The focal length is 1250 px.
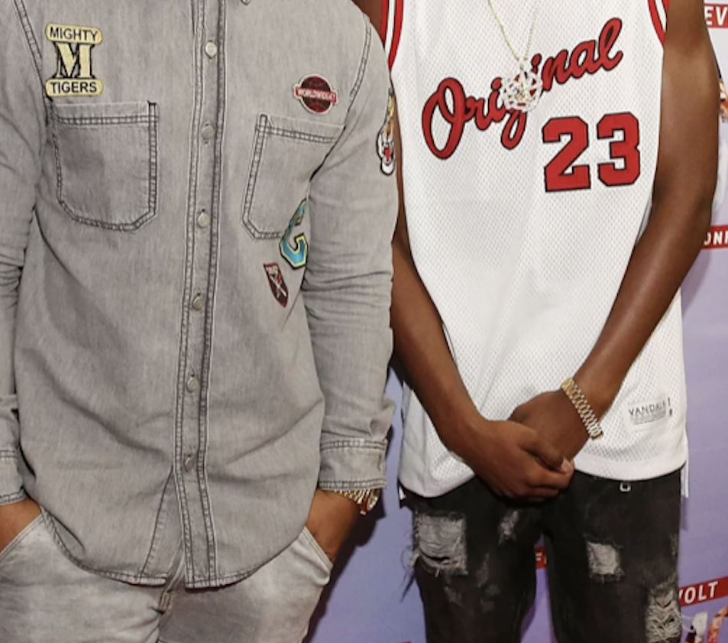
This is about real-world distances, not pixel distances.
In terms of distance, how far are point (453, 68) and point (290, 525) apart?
0.71m

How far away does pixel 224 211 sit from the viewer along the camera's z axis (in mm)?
1522

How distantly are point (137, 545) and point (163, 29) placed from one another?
0.62 meters

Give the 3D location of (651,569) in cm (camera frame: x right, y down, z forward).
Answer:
(43, 37, 189)

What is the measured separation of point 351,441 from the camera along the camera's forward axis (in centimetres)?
169

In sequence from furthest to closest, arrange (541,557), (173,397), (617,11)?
(541,557)
(617,11)
(173,397)

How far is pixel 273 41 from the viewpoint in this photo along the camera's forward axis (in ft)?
5.09

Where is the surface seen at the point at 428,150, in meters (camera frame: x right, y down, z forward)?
(0.10, -0.26, 1.87)

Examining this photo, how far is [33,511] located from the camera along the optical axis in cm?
152

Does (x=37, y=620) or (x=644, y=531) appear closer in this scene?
(x=37, y=620)

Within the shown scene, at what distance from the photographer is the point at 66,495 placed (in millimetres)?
1513

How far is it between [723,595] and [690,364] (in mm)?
513

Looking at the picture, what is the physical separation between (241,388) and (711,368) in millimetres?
1193

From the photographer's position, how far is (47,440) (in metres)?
1.52

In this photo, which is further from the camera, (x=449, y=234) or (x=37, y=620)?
(x=449, y=234)

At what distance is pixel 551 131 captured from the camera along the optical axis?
1.83 metres

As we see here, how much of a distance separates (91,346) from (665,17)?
954 mm

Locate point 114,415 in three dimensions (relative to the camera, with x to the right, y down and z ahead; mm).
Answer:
(-299, 112, 1516)

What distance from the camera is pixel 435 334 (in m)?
1.86

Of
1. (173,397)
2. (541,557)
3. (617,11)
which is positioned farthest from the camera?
(541,557)

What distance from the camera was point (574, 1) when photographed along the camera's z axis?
72.0 inches

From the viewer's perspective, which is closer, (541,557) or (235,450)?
(235,450)

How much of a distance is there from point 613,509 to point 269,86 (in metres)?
0.83
